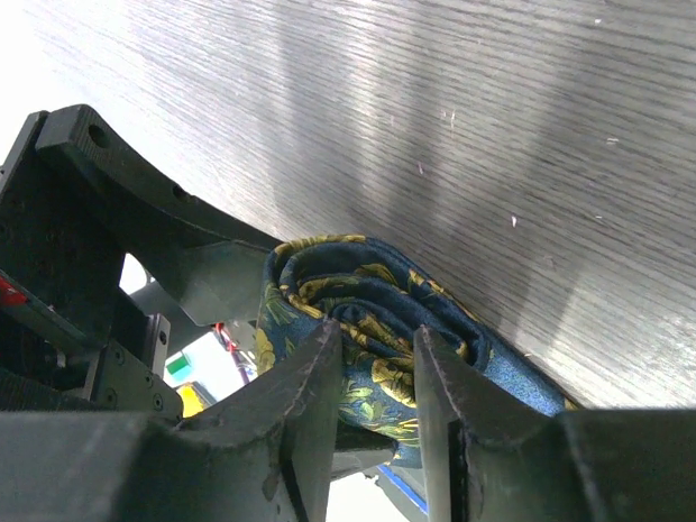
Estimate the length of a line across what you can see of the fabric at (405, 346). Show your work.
Real span ~ 5.4 cm
Opposite edges: (353, 424), (444, 291)
Span in the image = sqrt((444 - 353)**2 + (424 - 291)**2) = 161 px
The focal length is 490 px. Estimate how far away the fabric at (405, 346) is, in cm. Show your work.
Distance = focal length * real span / span in the image = 490 * 5.4 / 161 = 16.4 cm
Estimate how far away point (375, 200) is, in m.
0.176
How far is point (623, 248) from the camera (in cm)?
11.3
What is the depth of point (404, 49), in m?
0.130
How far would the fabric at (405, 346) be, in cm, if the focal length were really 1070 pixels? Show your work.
Distance = focal length * real span / span in the image = 1070 * 5.4 / 161 = 35.9 cm
